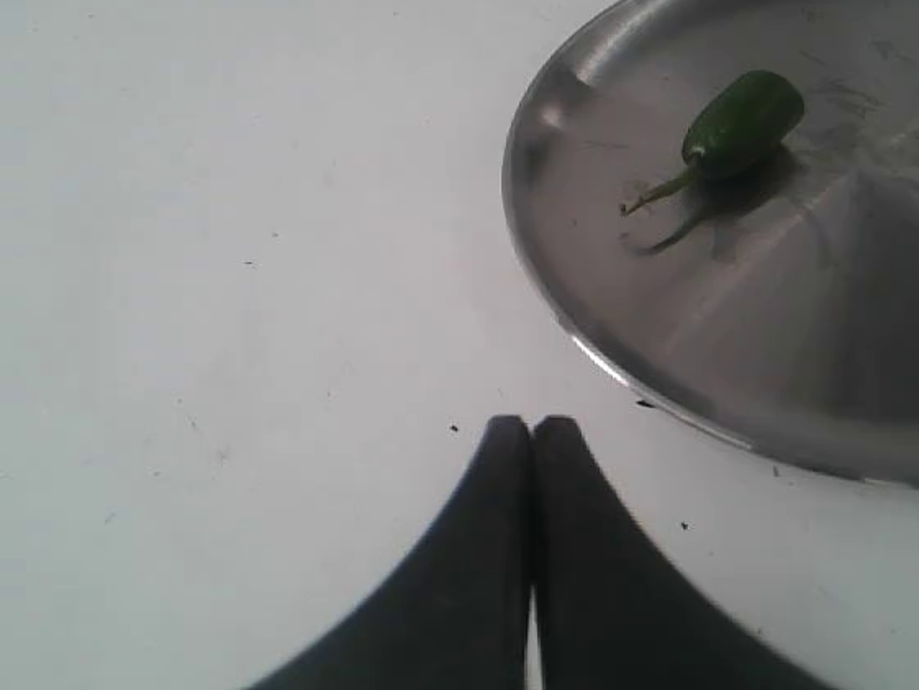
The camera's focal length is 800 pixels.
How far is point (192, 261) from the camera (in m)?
0.31
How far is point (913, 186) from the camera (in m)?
0.28
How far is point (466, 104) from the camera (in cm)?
35.6
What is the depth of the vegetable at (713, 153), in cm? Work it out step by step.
True size ~ 2.4 cm
Edges: (688, 128), (736, 176)
Size in pixels = sqrt((736 - 688)**2 + (176 - 128)**2) = 68 px
Depth = focal length * true size / size in pixels = 800 * 2.4 / 68 = 28.2 cm
